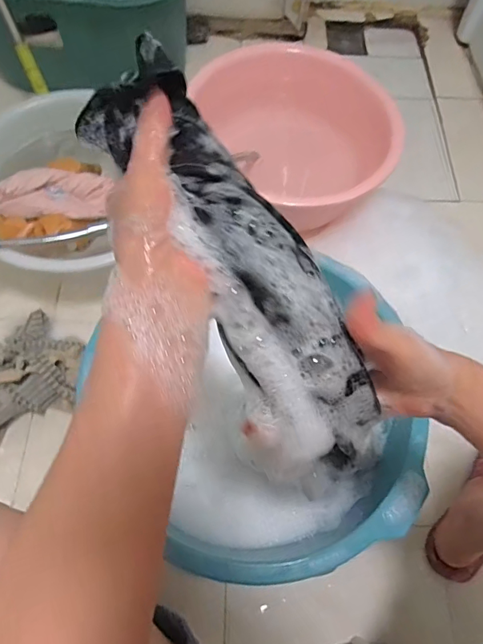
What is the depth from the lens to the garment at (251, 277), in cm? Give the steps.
Opposite edges: (138, 34), (370, 463)
Actual size parallel to the image plane ≈ 30.1 cm
Size in the image = √((370 − 138)² + (463 − 34)²) = 488 px
Focal length ≈ 440 px
Depth = focal length × actual size ÷ size in the image = 440 × 30.1 ÷ 488 = 27.1 cm
